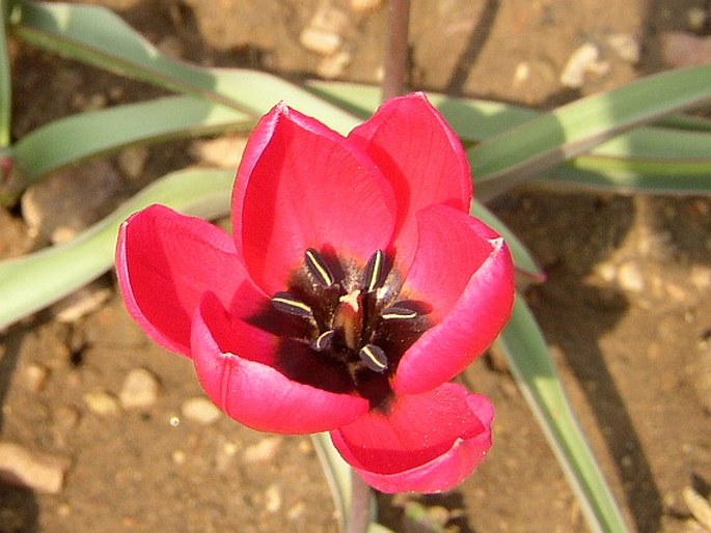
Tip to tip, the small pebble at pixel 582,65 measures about 11mm.
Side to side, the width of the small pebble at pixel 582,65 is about 7mm.
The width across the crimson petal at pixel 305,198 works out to 24mm.
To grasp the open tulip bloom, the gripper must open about 60mm.
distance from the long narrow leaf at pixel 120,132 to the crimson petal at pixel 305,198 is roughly 79mm
